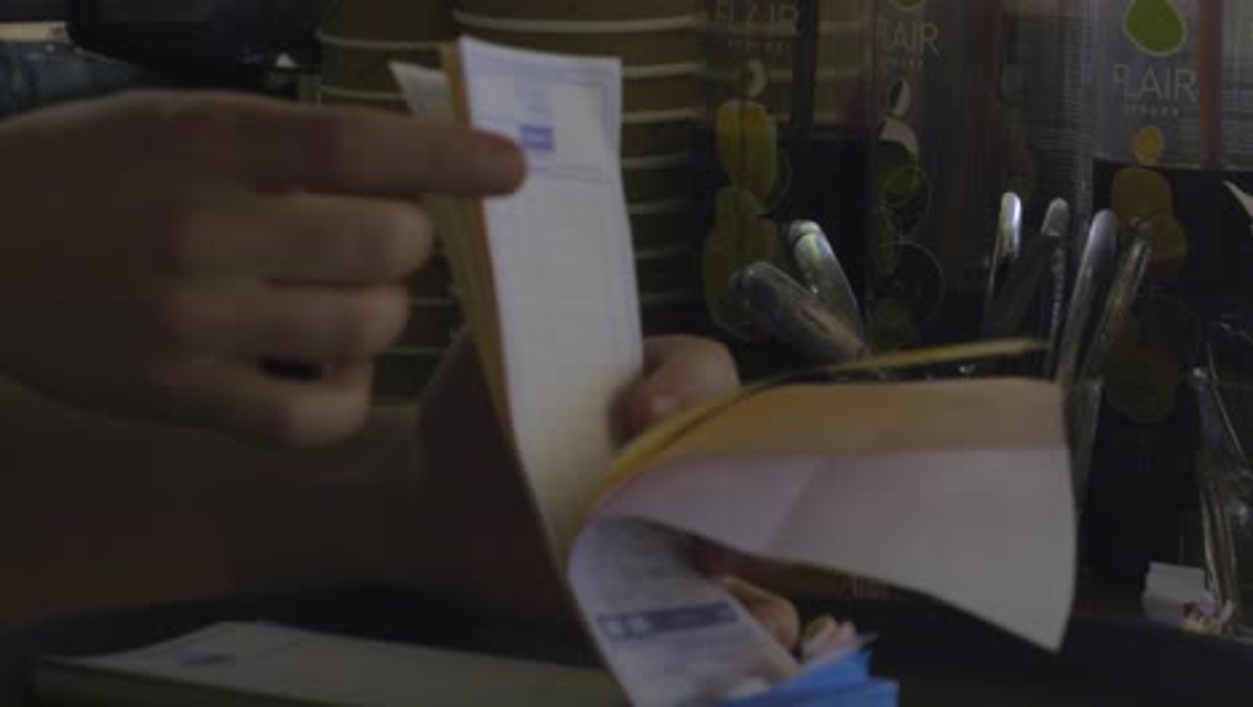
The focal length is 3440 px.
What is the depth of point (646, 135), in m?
1.68
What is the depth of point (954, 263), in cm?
159.3
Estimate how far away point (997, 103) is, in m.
1.59
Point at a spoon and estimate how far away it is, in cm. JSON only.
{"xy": [1088, 293], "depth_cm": 147.1}
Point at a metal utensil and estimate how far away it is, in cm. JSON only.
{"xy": [1056, 279], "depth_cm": 149.8}
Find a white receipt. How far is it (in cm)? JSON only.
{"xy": [558, 266], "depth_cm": 103.5}
